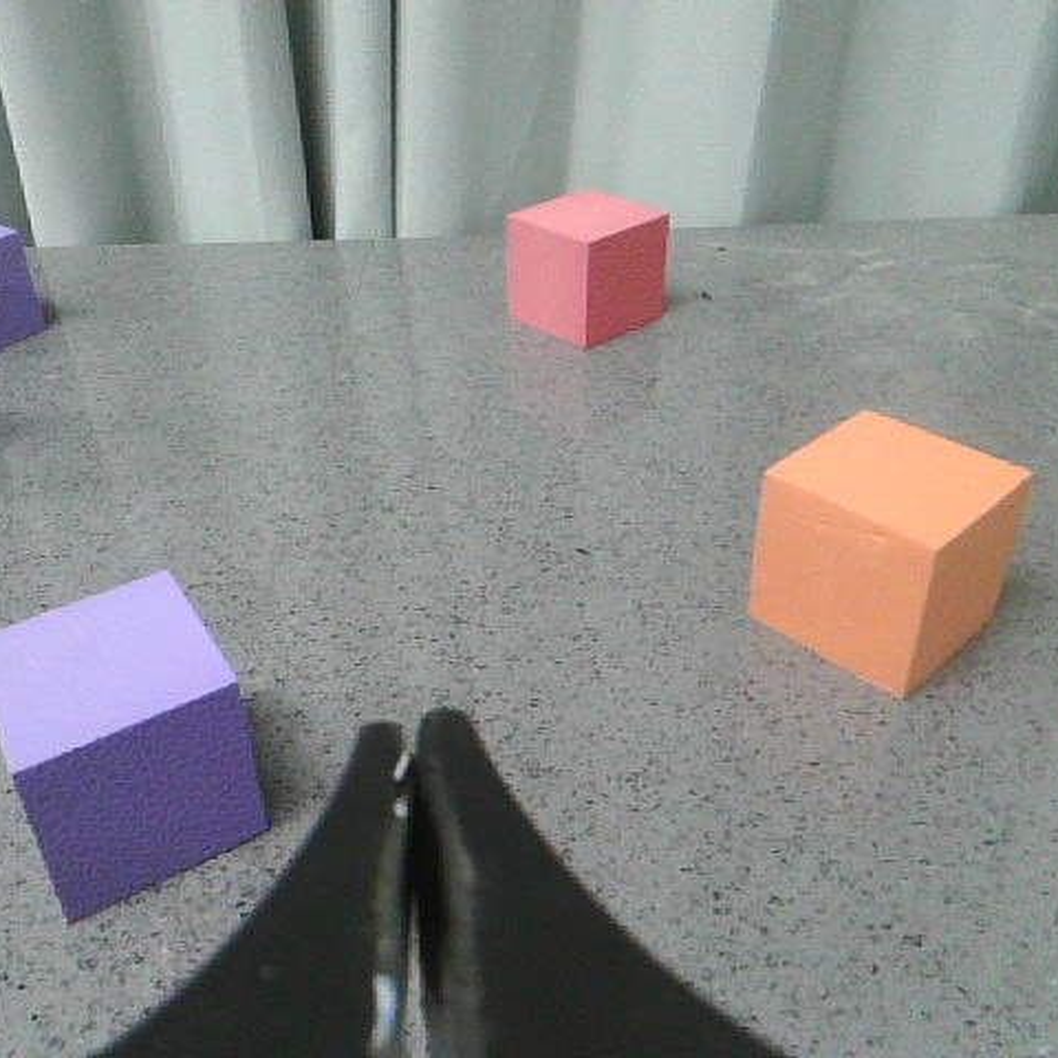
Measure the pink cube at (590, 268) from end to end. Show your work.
Actual size ≈ 8.2 cm
Opposite edges: (510, 268), (664, 268)
Size in the image = 664 - 510 = 154 px
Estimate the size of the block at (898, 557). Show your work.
Actual size ≈ 8.4 cm
Opposite edges: (761, 506), (996, 594)
Size in the image = √((996 - 761)² + (594 - 506)²) = 251 px
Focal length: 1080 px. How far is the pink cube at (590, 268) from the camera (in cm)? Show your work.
Depth = focal length · actual size / size in the image = 1080 · 8.2 / 154 = 57.5 cm
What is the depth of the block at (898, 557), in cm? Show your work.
Depth = focal length · actual size / size in the image = 1080 · 8.4 / 251 = 36.1 cm
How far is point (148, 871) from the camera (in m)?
0.31
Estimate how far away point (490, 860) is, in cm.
8.4
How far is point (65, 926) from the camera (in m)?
0.30
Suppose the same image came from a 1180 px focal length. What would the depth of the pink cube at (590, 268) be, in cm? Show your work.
Depth = focal length · actual size / size in the image = 1180 · 8.2 / 154 = 62.8 cm
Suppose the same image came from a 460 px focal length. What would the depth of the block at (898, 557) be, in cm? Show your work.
Depth = focal length · actual size / size in the image = 460 · 8.4 / 251 = 15.4 cm
